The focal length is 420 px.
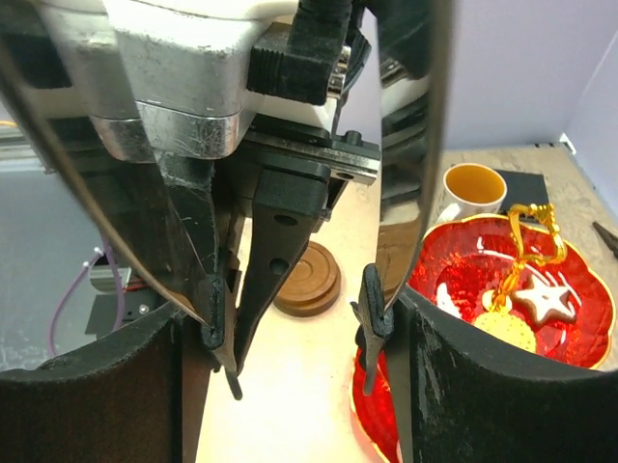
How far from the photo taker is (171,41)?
0.072 meters

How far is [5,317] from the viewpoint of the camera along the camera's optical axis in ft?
1.997

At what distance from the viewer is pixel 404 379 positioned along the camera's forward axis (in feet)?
0.357

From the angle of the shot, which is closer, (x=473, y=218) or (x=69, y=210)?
(x=473, y=218)

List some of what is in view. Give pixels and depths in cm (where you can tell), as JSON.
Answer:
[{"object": "star biscuit", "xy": [547, 299], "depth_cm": 34.2}, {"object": "gold handle", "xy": [528, 241]}]

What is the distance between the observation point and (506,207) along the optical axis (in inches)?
27.33

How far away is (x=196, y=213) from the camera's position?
143 millimetres

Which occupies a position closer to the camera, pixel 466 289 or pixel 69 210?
pixel 466 289

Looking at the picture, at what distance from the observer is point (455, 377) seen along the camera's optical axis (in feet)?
0.237

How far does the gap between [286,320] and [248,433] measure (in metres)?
0.158

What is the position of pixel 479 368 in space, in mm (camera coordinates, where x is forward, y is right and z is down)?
(66, 27, 22)

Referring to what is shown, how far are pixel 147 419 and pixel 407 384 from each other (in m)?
0.062

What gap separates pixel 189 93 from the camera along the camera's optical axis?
3.08 inches

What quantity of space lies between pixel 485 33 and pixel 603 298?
54.1 centimetres

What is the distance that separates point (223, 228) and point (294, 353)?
0.441 m

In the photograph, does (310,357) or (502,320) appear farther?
(310,357)

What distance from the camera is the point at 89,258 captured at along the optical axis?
0.680 meters

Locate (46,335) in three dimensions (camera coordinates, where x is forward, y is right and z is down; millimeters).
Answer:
(592, -378, 150)
